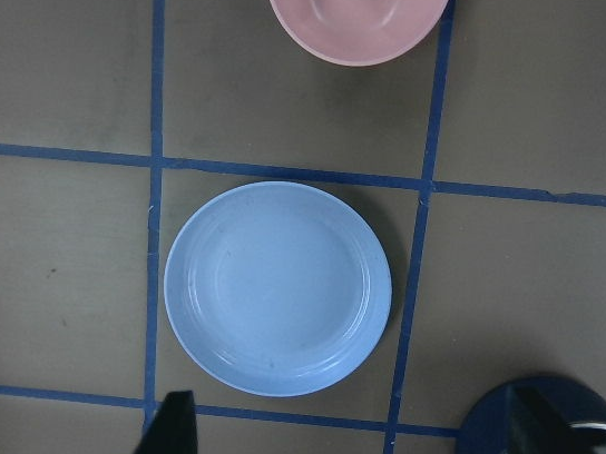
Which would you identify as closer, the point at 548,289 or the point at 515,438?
the point at 515,438

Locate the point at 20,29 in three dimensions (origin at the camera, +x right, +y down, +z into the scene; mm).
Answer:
(-239, -167, 435)

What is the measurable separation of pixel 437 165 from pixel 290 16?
17.5 centimetres

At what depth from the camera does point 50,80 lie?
44.4 centimetres

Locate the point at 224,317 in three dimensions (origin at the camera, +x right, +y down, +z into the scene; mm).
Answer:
(-73, 84, 483)

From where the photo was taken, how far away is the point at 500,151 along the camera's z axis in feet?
1.45

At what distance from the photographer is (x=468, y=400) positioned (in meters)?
0.50

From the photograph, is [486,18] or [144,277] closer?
[486,18]

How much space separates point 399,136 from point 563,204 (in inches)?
6.13

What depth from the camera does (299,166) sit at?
45.3cm

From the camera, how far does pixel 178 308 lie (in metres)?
0.47

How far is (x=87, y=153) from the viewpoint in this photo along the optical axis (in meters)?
0.46

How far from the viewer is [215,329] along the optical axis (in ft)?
1.59

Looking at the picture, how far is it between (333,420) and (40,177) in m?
0.36

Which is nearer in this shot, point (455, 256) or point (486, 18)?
point (486, 18)

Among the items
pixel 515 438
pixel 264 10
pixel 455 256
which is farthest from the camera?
pixel 455 256

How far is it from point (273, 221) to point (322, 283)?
7.2 centimetres

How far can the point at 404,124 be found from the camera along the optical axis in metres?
0.44

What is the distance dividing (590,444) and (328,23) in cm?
39.4

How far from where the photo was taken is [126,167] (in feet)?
1.51

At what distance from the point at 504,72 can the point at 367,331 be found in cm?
25.2

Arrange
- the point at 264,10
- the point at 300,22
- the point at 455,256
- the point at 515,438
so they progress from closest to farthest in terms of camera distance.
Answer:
the point at 515,438
the point at 300,22
the point at 264,10
the point at 455,256

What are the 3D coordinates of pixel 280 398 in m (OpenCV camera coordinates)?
(-0.022, 0.168, 0.508)
